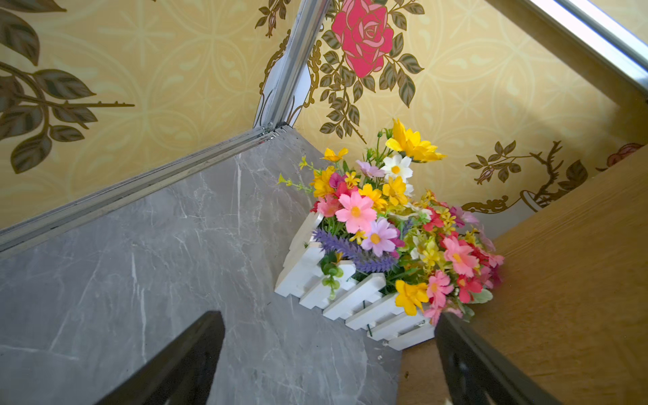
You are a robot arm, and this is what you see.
Operator: How far does the white picket flower box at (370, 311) sit from the gripper fingertips?
Robot: 20.7 centimetres
